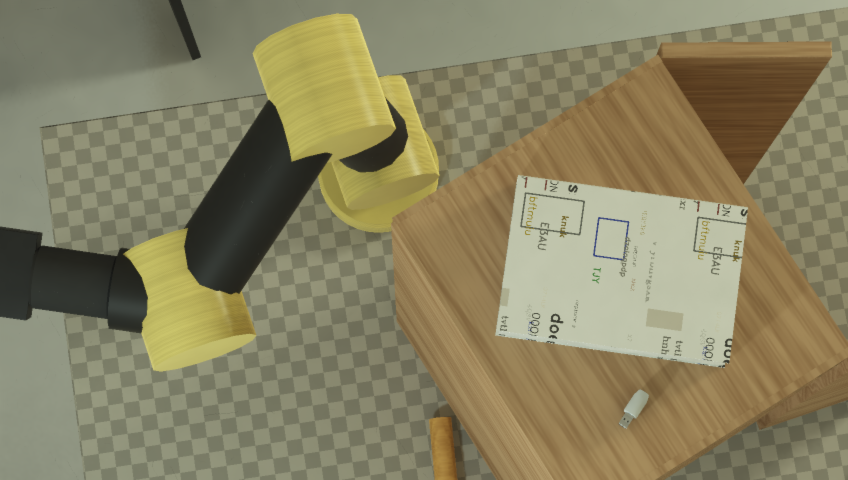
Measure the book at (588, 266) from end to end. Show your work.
Real span ≈ 19.8 cm
Opposite edges: (506, 255), (737, 287)
Span in the image = √((737 - 506)² + (287 - 255)²) = 233 px
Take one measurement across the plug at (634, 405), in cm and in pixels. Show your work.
Real span ≈ 3.4 cm
Opposite edges: (622, 425), (644, 392)
Span in the image = √((644 - 622)² + (425 - 392)²) = 40 px
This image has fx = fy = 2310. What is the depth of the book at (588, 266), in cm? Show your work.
Depth = focal length × real span / span in the image = 2310 × 19.8 / 233 = 196.3 cm
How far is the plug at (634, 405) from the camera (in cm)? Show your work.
Depth = focal length × real span / span in the image = 2310 × 3.4 / 40 = 196.3 cm
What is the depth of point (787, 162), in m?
2.630
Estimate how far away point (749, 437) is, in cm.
257.4
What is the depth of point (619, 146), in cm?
202.1
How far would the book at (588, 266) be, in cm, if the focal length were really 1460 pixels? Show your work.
Depth = focal length × real span / span in the image = 1460 × 19.8 / 233 = 124.1 cm
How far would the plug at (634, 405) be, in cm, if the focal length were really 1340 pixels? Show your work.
Depth = focal length × real span / span in the image = 1340 × 3.4 / 40 = 113.9 cm
